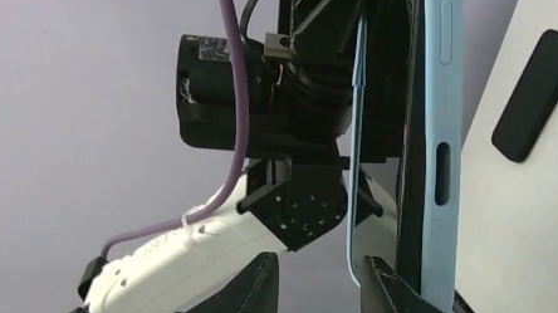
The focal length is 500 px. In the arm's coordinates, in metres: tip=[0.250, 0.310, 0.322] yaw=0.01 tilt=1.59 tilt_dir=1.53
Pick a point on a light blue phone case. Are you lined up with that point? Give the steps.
Light blue phone case: pixel (445, 241)
Where the gripper would land if lowered straight down: (430, 289)
Gap right in the image: about 0.010 m
Gap up in the image: about 0.012 m
Image right, in the arm's axes = (cos(yaw), sin(yaw)) = (cos(0.01), sin(0.01)) = (1.000, 0.010)
Image up, in the arm's axes = (-sin(yaw), cos(yaw)) = (-0.010, 1.000)
Move = gap right * image right + gap up * image up = 0.010 * (1.000, 0.010) + 0.012 * (-0.010, 1.000) = (0.010, 0.012) m
New position = tip + move = (0.250, 0.310) + (0.010, 0.012) = (0.260, 0.322) m
Distance to move = sqrt(0.010^2 + 0.012^2) = 0.016 m
Lined up (within 0.02 m)? 0.016 < 0.02, so yes
